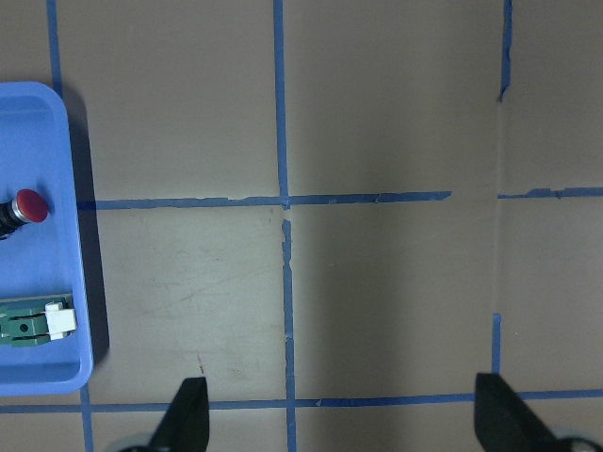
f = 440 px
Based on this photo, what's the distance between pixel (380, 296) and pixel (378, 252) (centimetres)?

5

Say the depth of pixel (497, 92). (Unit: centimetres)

47

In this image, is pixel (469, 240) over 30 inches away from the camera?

No.

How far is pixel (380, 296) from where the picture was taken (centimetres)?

50

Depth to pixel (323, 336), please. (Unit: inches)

20

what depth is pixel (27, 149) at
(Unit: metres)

0.47

